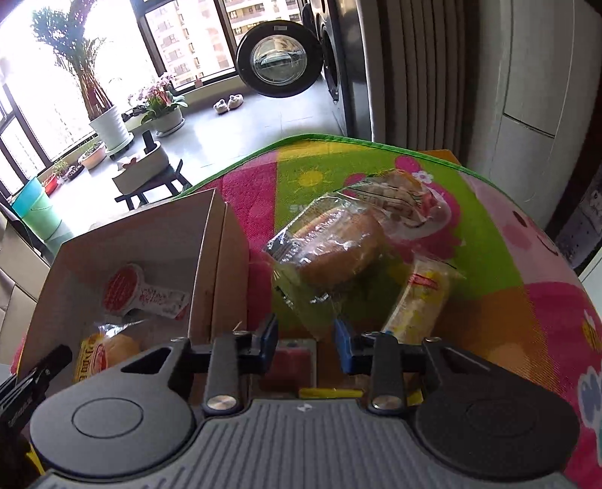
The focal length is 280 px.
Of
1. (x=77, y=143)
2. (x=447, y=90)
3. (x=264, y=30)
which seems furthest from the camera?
(x=77, y=143)

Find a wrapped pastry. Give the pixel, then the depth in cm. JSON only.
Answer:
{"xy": [399, 196], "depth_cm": 20.0}

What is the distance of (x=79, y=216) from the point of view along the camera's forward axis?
1.526 m

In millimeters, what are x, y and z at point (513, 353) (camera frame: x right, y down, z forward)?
(137, 65, 137)

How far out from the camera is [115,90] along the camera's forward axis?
6.128 feet

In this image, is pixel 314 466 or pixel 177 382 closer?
pixel 314 466

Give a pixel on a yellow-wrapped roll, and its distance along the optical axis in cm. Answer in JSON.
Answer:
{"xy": [418, 301], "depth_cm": 15.6}

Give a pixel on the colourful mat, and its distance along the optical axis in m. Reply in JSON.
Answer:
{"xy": [489, 263], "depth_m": 0.181}

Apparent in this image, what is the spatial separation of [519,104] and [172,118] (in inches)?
89.64

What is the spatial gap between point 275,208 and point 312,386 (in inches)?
6.55

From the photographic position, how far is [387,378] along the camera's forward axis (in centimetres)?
6.6

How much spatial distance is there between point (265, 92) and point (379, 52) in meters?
1.112

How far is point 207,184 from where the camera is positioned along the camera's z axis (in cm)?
31.6

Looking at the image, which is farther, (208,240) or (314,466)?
(208,240)

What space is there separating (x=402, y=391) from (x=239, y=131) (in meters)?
1.844

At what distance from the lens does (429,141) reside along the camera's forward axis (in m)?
0.730

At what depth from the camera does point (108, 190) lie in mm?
1613

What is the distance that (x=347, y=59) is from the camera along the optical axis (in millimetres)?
872

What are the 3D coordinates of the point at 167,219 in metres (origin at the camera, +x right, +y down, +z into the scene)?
(-0.107, -0.027, 0.204)

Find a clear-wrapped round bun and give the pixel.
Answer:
[335,248]

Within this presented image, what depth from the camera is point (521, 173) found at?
1.695ft
